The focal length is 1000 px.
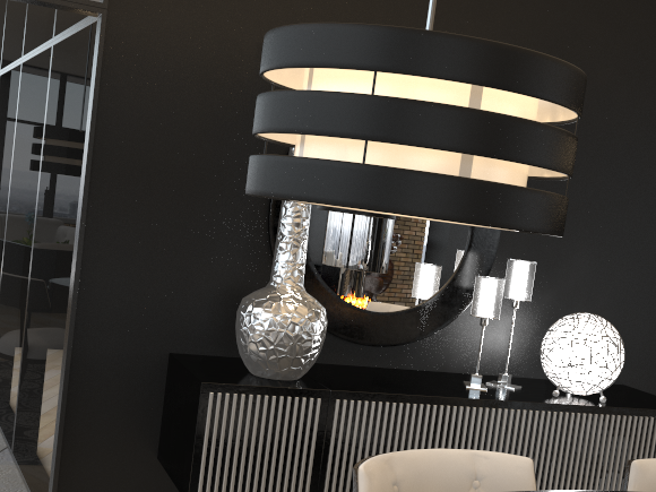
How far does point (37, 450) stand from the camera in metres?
3.87

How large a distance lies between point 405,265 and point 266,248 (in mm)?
626

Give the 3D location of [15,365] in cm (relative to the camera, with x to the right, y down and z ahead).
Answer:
(-118, 46, 382)

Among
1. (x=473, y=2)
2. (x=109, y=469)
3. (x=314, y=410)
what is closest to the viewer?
(x=314, y=410)

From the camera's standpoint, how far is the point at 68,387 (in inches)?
153

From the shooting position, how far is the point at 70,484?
393 centimetres

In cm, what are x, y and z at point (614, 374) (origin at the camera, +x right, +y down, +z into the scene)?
(120, 54, 410)

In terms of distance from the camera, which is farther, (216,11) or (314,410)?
(216,11)

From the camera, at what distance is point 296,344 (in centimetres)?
364

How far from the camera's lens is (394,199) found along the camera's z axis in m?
1.43

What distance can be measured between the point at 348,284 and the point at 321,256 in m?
0.17

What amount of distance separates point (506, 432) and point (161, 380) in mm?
1395

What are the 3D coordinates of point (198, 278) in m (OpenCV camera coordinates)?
(-0.52, 0.13, 4.04)

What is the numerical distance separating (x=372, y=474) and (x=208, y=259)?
5.86 feet

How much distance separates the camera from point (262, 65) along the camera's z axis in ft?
5.32

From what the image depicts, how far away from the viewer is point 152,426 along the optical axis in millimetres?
4018

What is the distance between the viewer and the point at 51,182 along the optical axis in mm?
3819

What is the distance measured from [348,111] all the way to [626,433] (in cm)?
307

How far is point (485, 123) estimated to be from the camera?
1.43 metres

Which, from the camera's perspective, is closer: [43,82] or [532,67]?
[532,67]

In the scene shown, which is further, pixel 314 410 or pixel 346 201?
pixel 314 410

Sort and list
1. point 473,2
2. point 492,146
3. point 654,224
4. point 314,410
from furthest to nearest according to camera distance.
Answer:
point 654,224 → point 473,2 → point 314,410 → point 492,146

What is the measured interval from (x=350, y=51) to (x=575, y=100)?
367mm
